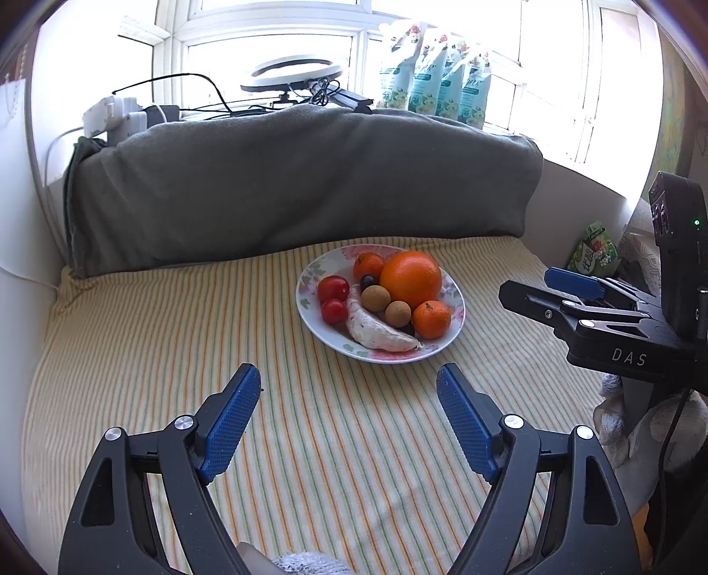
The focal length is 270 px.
What's the distance from my viewpoint to the spot at (479, 317)? Report lengths in centimetres. Number only. 30.2
nearer the camera? the spot at (377, 241) or the spot at (252, 485) spot at (252, 485)
camera to the spot at (151, 385) distance pls
Report lengths in centimetres. Number only. 20.3
